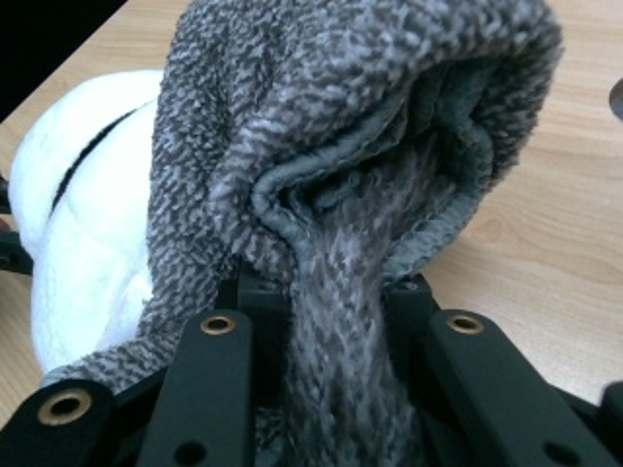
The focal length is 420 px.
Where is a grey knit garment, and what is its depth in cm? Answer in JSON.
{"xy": [349, 109], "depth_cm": 6.7}
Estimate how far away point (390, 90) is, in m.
0.068
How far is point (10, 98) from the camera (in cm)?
59.1
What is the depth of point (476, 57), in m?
0.071
